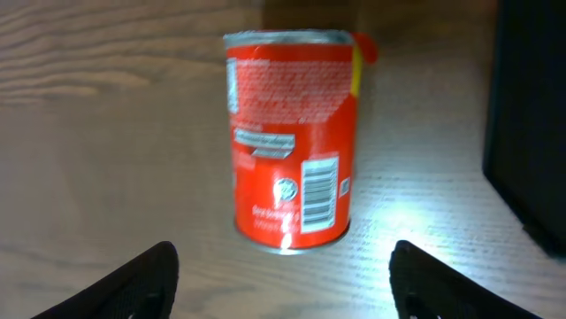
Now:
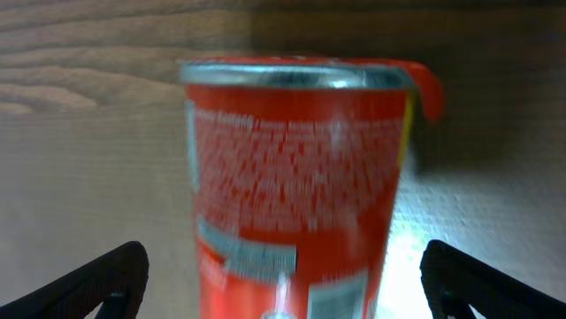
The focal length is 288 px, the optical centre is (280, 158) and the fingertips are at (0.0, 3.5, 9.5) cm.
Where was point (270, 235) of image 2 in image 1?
[279, 128]
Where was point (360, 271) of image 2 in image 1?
[333, 156]
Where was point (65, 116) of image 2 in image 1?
[126, 93]
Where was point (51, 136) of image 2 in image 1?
[113, 110]
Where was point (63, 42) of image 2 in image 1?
[125, 37]
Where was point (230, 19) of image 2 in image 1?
[248, 15]
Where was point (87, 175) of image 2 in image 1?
[141, 138]
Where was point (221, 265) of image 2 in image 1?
[251, 153]
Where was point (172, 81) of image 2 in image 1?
[207, 60]
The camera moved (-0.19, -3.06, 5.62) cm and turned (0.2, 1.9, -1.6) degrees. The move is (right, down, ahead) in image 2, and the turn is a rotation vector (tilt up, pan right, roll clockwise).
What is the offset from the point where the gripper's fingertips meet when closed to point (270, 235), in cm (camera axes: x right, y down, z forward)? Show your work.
Same point in image 1: (279, 128)
Lens distortion: small
Without the rotation = (279, 128) rotated by (-0.2, -1.9, 1.6) degrees = (270, 129)
Parallax in y = 129 - 235 = -106 px
Pixels from centre = 129 - 158 = -29 px
Depth = (focal length * move down - pixels from centre * move ahead) / parallax = (288 * (-3.06) - (-29) * 5.62) / (-106) = (-881.28 - (-162.98)) / (-106) = -718.3 / (-106) = 6.8 cm
Right of the camera = (x - centre x) * depth / focal length = (270 - 280) * 6.8 / 288 = -0.2 cm
Down from the camera = (y - centre y) * depth / focal length = (235 - 158) * 6.8 / 288 = 1.8 cm
Offset = (right, down, depth) - fingertips = (-0.2, 1.8, 6.8) - (0.0, 3.5, 9.5) = (-0.2, -1.7, -2.7) cm
Between the fingers? no
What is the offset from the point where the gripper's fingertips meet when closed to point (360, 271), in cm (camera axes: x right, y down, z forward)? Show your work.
Same point in image 1: (333, 156)
Lens distortion: small
Without the rotation = (333, 156) rotated by (-0.2, -1.9, 1.6) degrees = (323, 158)
Parallax in y = 158 - 271 = -113 px
Pixels from centre = 158 - 158 = 0 px
Depth = (focal length * move down - pixels from centre * move ahead) / parallax = (288 * (-3.06) - 0 * 5.62) / (-113) = (-881.28 - 0) / (-113) = -881.28 / (-113) = 7.8 cm
Right of the camera = (x - centre x) * depth / focal length = (360 - 280) * 7.8 / 288 = 2.2 cm
Down from the camera = (y - centre y) * depth / focal length = (271 - 158) * 7.8 / 288 = 3.1 cm
Offset = (right, down, depth) - fingertips = (2.2, 3.1, 7.8) - (0.0, 3.5, 9.5) = (2.2, -0.4, -1.7) cm
Between the fingers? maybe
